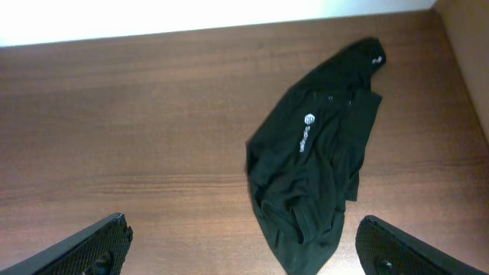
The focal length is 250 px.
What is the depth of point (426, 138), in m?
0.543
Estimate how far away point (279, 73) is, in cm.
60.9
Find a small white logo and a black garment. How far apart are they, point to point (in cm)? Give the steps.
Small white logo: pixel (309, 118), depth ≈ 55.5 cm
Black garment: pixel (308, 142), depth ≈ 53.0 cm
Difference in the image plane ≈ 5.3 cm
Depth difference = 55.5 − 53.0 = 2.5 cm
Total distance = √(difference in the image plane² + depth difference²) = √(5.3² + 2.5²) = 5.9 cm
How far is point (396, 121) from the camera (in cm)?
55.8
